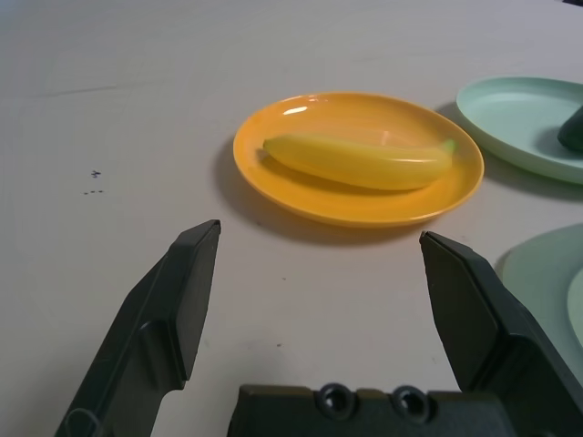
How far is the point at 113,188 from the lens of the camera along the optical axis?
285 mm

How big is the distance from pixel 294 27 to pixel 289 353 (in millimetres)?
532

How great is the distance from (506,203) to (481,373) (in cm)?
20.4

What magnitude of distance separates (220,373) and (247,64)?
404 mm

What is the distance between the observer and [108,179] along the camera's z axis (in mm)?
294

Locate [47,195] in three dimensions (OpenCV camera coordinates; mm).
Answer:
(-194, -20, 283)

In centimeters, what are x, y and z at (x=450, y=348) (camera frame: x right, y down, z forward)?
(4.6, 3.7, 10.2)

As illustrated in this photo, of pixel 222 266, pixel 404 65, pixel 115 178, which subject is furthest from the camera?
pixel 404 65

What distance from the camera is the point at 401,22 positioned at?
0.549 m

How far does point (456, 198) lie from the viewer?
0.795ft

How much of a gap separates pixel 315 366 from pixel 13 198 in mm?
274

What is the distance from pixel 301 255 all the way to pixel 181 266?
0.456ft

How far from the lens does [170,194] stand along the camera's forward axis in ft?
0.902

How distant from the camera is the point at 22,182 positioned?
300 millimetres

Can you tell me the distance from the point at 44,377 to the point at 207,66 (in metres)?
0.402

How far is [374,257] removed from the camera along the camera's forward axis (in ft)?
0.725

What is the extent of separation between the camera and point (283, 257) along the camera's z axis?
223mm

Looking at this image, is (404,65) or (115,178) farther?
(404,65)

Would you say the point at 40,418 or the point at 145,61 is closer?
the point at 40,418

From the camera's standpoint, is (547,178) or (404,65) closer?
(547,178)

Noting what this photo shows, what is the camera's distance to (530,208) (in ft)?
0.807

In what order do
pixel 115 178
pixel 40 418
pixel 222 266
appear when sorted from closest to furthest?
pixel 40 418
pixel 222 266
pixel 115 178

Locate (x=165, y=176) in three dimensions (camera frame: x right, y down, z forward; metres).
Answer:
(-0.103, -0.037, 0.294)
